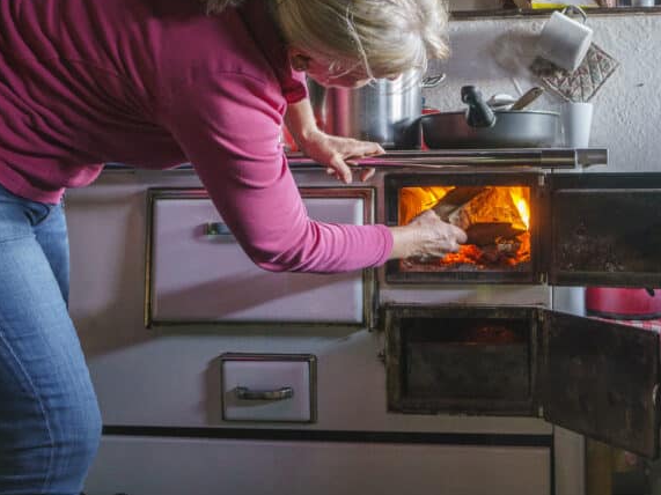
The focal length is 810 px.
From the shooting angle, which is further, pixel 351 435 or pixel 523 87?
pixel 523 87

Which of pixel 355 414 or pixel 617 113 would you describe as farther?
pixel 617 113

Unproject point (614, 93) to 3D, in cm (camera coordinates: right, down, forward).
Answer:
(95, -52, 260)

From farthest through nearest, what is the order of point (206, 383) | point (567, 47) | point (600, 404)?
point (567, 47) > point (206, 383) > point (600, 404)

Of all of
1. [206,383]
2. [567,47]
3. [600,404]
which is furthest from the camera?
[567,47]

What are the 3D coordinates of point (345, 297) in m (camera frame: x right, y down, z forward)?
(0.04, 0.11, 1.87)

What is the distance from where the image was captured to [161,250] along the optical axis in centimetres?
196

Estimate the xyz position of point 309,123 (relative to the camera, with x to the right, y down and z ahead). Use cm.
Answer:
(-4, -26, 168)

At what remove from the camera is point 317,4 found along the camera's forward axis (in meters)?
1.06

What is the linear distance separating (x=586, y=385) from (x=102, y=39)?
1.15 meters

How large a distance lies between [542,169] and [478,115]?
0.23 meters

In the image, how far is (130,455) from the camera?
202 centimetres

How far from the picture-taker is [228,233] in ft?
6.26

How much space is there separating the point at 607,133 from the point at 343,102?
3.38 feet

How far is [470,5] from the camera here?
2820 millimetres

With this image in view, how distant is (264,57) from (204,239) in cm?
84

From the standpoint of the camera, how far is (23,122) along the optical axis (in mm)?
1181

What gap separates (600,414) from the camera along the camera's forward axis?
163 cm

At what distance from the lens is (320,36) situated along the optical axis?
108 centimetres

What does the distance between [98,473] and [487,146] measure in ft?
4.01

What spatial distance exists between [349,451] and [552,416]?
474mm

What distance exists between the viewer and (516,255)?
1.90m

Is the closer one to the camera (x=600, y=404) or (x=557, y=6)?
(x=600, y=404)
